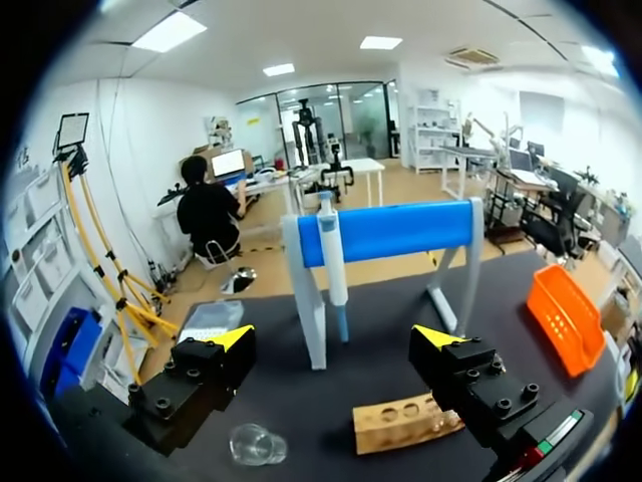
Does the camera see the spot at pixel (389, 125) from a shorter distance than the blue-barred stand at (401, 229)? (yes/no)
Answer:
no
distance camera the pipette at (331, 256)
I need it in centimeters. Answer in a sentence.
Answer:
From the viewpoint of this photo, the pipette at (331, 256) is 26 centimeters away.
Find out if the spot at pixel (444, 145) is farther than 200 centimeters from the camera
(yes/no)
Answer:
yes
Which is more close to camera, the spot at pixel (425, 212) or the spot at pixel (230, 99)? Answer in a sentence.
Answer:
Weighing the spot at pixel (425, 212) against the spot at pixel (230, 99) for camera distance, the nearer is the spot at pixel (425, 212).
